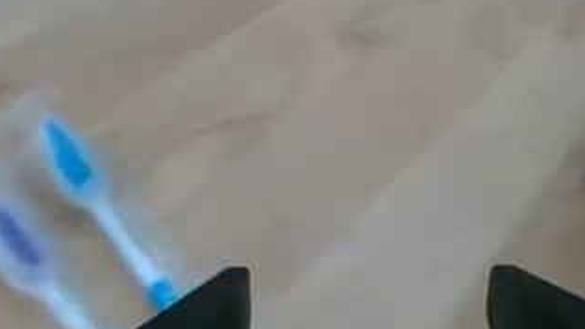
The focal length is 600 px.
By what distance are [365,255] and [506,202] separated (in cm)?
6.7

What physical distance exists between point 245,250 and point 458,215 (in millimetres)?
84

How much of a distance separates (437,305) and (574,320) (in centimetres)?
13.2

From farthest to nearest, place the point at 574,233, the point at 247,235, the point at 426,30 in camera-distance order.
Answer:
the point at 426,30 > the point at 574,233 > the point at 247,235

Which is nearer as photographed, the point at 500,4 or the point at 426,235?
the point at 426,235

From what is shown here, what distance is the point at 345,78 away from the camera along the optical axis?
255 millimetres

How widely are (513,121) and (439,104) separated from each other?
3.5cm

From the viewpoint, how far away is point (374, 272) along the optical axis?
20.9 cm

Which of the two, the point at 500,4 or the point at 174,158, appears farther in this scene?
the point at 500,4

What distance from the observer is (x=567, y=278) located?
0.729ft

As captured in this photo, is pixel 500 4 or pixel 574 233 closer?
pixel 574 233

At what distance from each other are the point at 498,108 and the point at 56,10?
19.1 centimetres

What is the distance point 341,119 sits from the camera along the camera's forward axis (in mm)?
243

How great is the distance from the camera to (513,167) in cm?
24.7

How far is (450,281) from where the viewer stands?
0.698 feet

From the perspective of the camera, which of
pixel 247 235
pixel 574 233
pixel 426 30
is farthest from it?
pixel 426 30

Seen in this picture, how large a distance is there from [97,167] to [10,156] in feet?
0.096

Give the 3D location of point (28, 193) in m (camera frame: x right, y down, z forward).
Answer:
(-0.087, 0.010, 0.201)

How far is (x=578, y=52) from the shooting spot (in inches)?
11.63

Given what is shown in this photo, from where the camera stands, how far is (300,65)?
0.254 metres

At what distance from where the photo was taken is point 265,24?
26.3 centimetres

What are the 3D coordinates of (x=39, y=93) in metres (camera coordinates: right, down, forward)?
(-0.092, -0.026, 0.223)

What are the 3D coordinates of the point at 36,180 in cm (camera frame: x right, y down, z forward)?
(-8.6, 0.5, 20.4)
